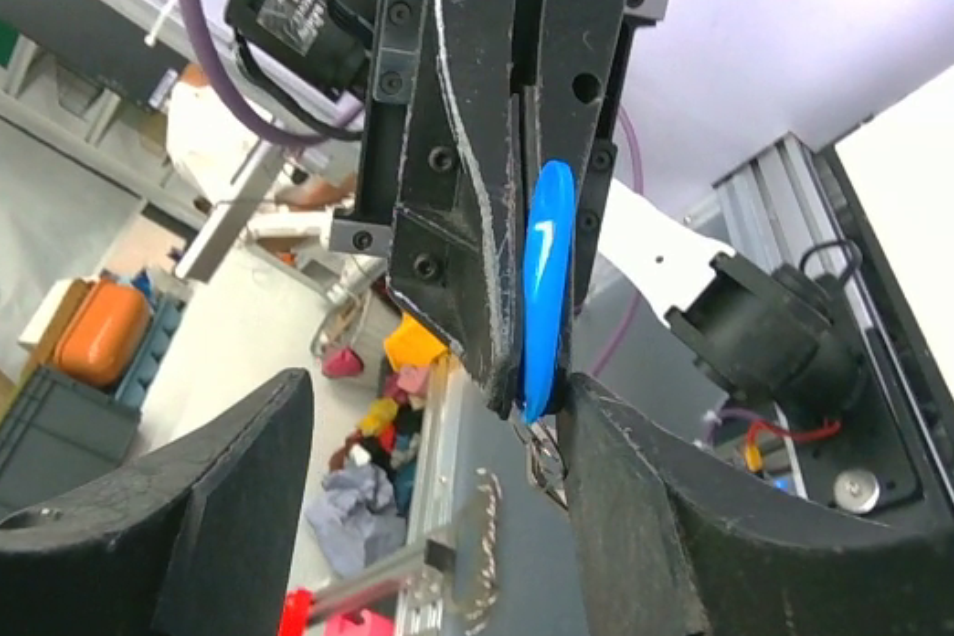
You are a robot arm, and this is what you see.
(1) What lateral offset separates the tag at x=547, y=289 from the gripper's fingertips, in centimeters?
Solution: right 2.1
